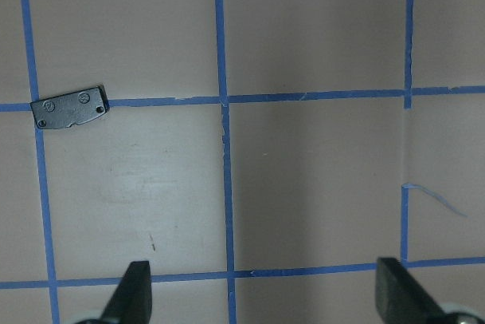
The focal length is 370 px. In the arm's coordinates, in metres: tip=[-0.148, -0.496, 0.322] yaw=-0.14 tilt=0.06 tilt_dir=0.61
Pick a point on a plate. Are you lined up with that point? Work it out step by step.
Plate: at (69, 108)
Spot straight below the gripper: (232, 160)
Error right in the image ~ -0.203 m
Error up in the image ~ 0.071 m
Image right, in the arm's axes = (cos(yaw), sin(yaw)) = (cos(-0.14), sin(-0.14)) = (0.990, -0.140)
Image up, in the arm's axes = (-sin(yaw), cos(yaw)) = (0.140, 0.990)
Move = error right * image right + error up * image up = -0.203 * (0.990, -0.140) + 0.071 * (0.140, 0.990) = (-0.191, 0.099) m
Goal = tip + move = (-0.148, -0.496) + (-0.191, 0.099) = (-0.339, -0.397) m
Distance to move = sqrt((-0.191)**2 + 0.099**2) = 0.215 m
Lined up (within 0.02 m)? 0.215 >= 0.02, so no
